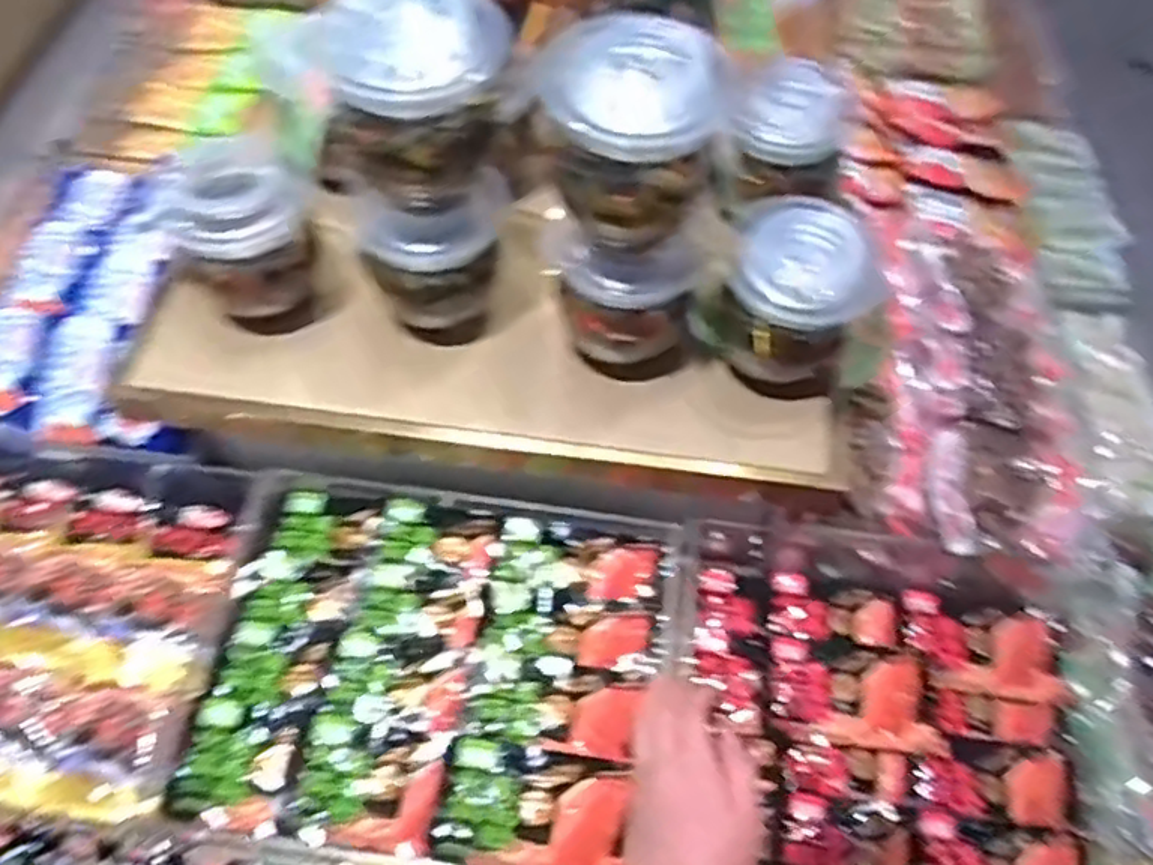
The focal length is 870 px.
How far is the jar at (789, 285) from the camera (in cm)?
53.7
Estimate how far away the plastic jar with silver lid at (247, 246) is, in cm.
56.4
